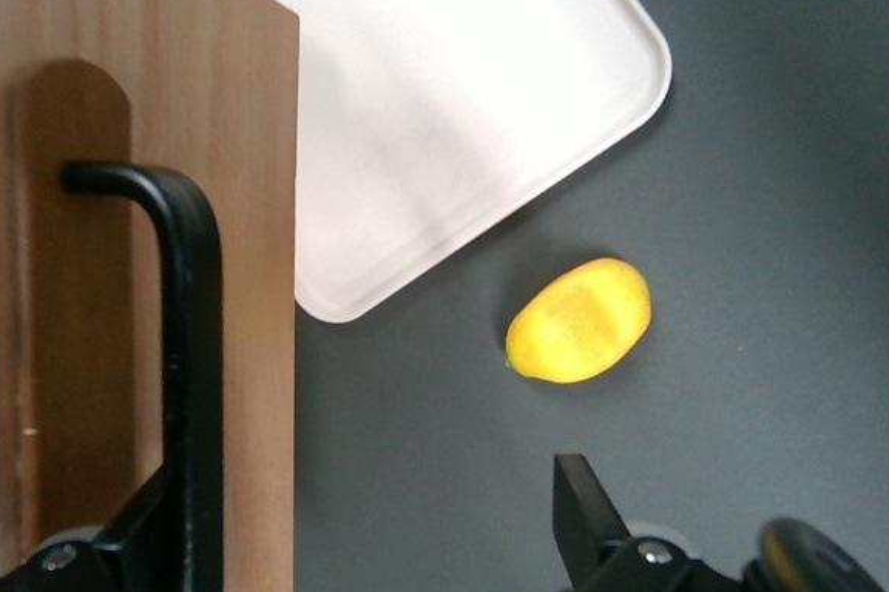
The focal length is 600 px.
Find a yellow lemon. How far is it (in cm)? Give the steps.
Location: (579, 319)
Endpoints: (529, 376), (636, 269)
Span in the image = √((636 - 529)² + (376 - 269)²) = 151 px
True span ≈ 8.1 cm
Depth = focal length · true span / span in the image = 600 · 8.1 / 151 = 32.2 cm
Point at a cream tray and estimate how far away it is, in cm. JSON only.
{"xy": [432, 91], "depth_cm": 36.5}
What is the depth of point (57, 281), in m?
0.129
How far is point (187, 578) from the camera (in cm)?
11.7
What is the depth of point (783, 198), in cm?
31.3
